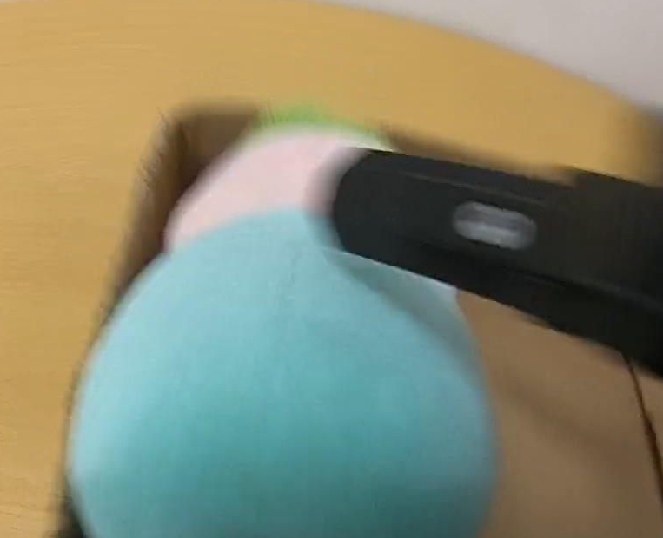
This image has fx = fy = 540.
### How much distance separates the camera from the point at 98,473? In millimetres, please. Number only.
84

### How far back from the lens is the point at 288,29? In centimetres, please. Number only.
44.4

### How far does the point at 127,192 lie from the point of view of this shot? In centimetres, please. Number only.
24.8

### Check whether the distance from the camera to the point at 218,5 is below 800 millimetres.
yes

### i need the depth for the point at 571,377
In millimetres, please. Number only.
218

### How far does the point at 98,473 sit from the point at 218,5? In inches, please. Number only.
19.5

